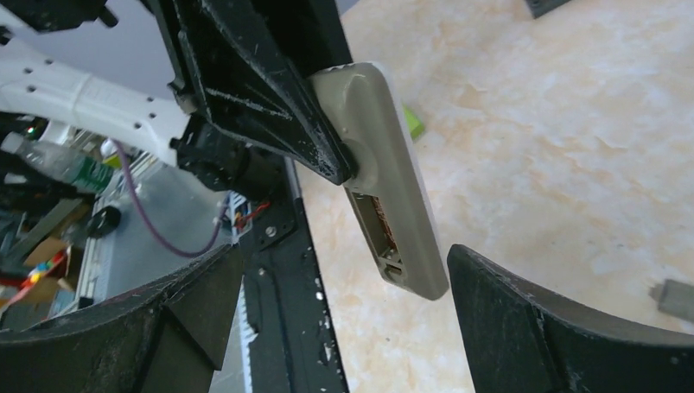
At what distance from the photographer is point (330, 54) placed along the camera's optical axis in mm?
173

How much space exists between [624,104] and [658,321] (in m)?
0.181

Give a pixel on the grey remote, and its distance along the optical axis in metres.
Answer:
(391, 182), 0.165 metres

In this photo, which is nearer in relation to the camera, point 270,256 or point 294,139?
point 294,139

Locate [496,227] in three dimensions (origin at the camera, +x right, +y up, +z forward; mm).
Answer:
(136, -28, 337)

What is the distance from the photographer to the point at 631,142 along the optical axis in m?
0.301

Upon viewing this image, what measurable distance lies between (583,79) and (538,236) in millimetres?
160

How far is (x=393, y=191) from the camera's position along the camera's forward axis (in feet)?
0.547

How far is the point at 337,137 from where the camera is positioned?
0.166 metres

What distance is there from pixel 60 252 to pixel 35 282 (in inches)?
9.85

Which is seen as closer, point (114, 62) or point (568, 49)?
point (568, 49)

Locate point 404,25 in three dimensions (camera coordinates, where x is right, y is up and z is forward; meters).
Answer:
(0.082, 0.242, 0.529)

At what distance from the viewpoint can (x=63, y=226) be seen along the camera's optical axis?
2629 millimetres

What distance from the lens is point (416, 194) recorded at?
0.561ft

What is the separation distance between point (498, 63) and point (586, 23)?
0.286ft

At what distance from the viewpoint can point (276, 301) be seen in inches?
17.61

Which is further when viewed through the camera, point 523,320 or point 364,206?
point 364,206

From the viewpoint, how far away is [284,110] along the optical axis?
17.0cm
